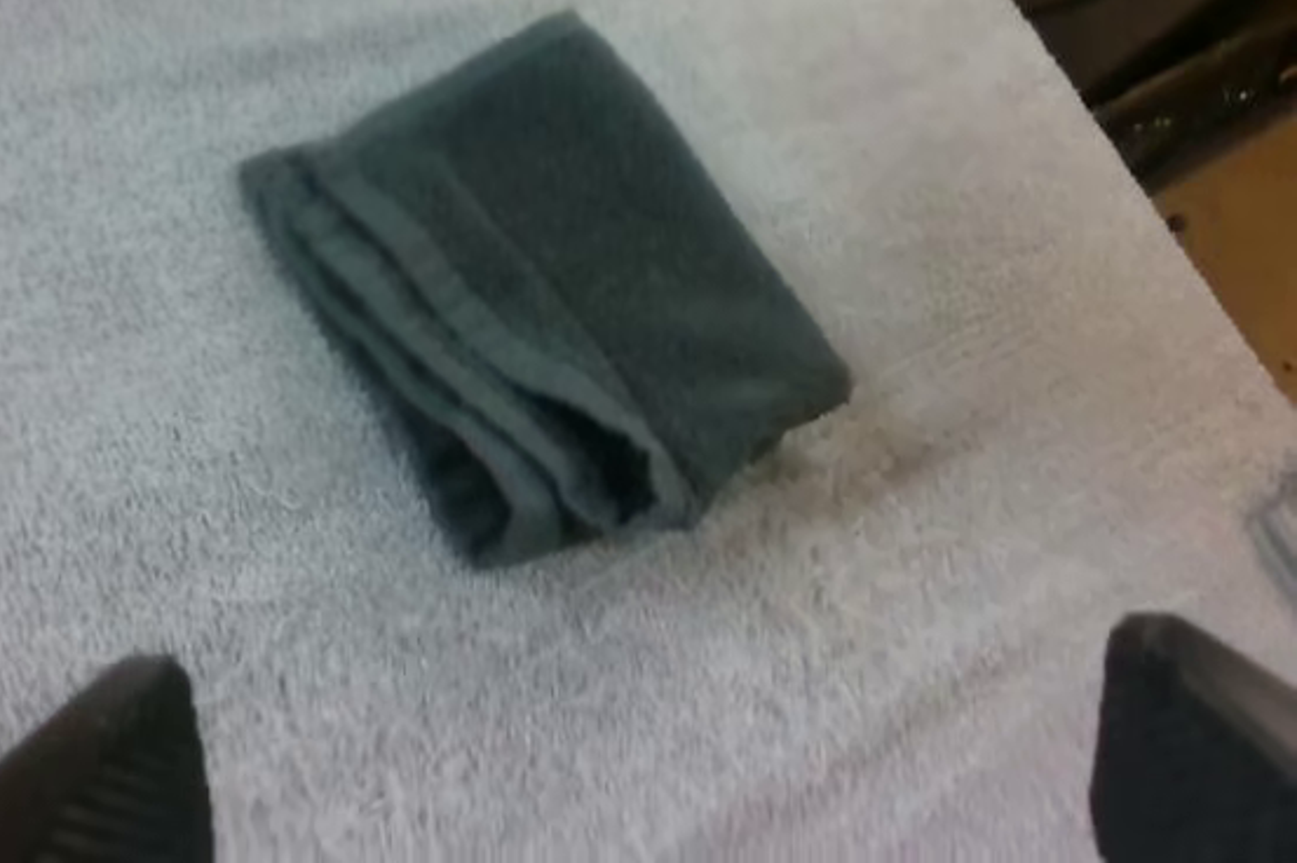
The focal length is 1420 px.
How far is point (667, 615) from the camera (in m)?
0.424
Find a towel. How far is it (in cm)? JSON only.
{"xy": [512, 240], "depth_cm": 41.5}
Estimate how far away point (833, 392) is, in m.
0.452
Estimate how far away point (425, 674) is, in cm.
38.1
